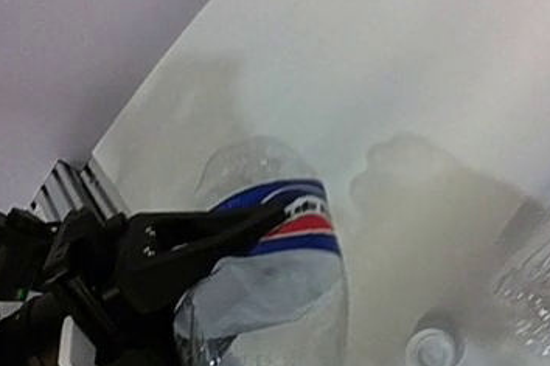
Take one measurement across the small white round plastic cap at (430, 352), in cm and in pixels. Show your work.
Actual span ≈ 3.8 cm
Opposite edges: (406, 352), (462, 352)
Span in pixels = 462 - 406 = 56 px
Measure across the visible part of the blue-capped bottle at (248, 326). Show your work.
Actual span ≈ 6.6 cm
Opposite edges: (174, 321), (345, 333)
Span in pixels = sqrt((345 - 174)^2 + (333 - 321)^2) = 171 px
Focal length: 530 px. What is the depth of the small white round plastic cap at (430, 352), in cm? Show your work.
Distance from the camera = focal length * actual span / span in pixels = 530 * 3.8 / 56 = 36.0 cm
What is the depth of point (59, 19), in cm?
57.8
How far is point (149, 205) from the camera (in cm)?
54.3
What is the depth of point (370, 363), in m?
0.362
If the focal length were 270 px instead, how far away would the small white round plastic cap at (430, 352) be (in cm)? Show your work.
Distance from the camera = focal length * actual span / span in pixels = 270 * 3.8 / 56 = 18.3 cm
